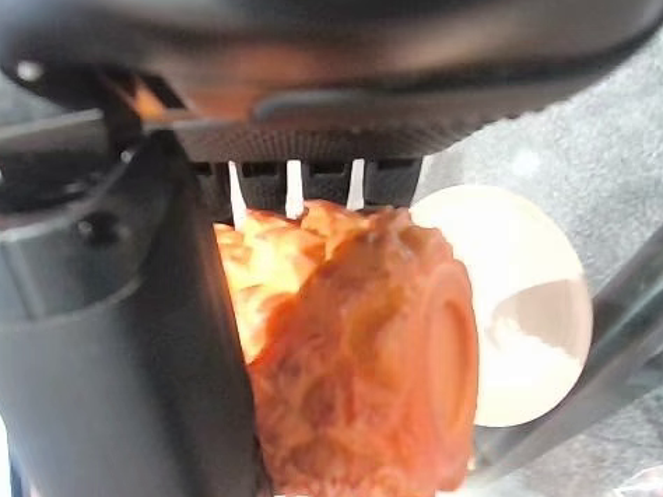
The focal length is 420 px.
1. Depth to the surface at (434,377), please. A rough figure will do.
5 inches
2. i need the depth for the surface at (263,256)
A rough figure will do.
5 inches
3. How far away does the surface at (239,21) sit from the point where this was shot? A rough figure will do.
2 inches
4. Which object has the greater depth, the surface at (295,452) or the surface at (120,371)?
the surface at (295,452)
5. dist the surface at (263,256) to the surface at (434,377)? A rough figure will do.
2 inches
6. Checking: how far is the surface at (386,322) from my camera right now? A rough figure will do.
4 inches
